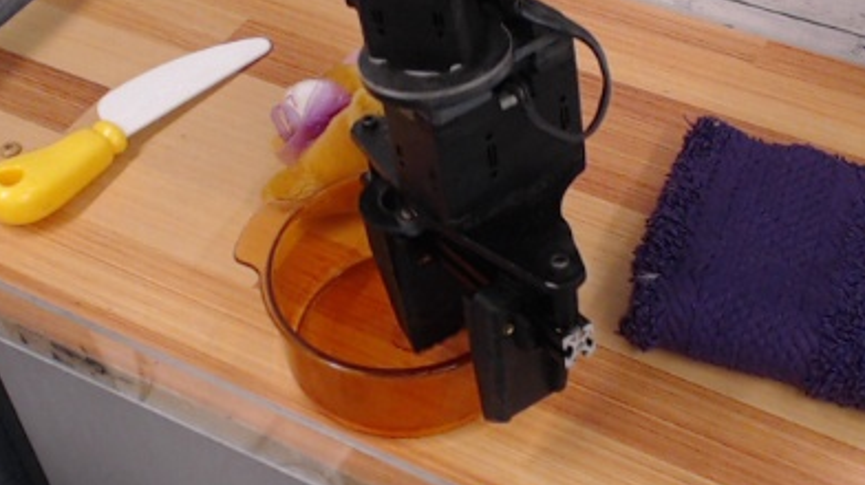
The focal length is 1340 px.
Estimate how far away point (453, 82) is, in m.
0.33
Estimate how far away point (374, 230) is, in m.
0.39
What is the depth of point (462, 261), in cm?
37.4
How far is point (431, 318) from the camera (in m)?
0.41
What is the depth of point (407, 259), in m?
0.40
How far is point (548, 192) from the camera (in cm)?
36.2
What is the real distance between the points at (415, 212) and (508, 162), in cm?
2.9
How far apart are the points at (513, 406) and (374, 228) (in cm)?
6.6
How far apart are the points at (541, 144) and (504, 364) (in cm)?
6.0
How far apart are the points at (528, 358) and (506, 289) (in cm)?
3.3
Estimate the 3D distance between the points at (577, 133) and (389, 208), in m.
0.06
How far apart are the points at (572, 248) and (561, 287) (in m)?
0.01
